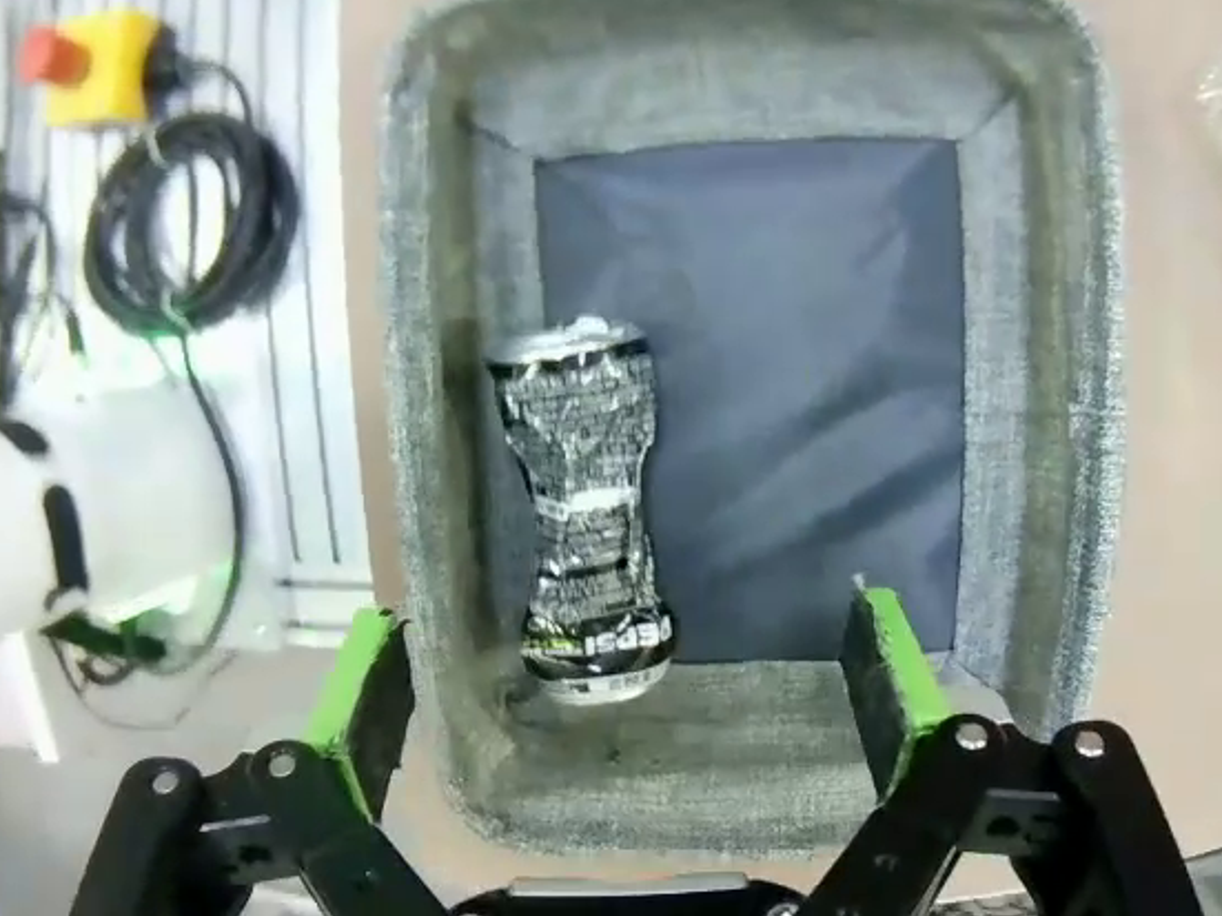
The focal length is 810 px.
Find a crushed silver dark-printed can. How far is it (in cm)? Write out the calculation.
Location: (586, 524)
Opposite edges: (566, 324), (609, 701)
Size in the image = √((609 - 566)² + (701 - 324)²) = 379 px
Physical size ≈ 13.4 cm
Depth = focal length · physical size / size in the image = 810 · 13.4 / 379 = 28.6 cm
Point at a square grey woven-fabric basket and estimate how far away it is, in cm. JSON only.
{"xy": [422, 300], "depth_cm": 24.3}
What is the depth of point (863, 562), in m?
0.301
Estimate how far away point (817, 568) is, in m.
0.305
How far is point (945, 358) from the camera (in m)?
0.285
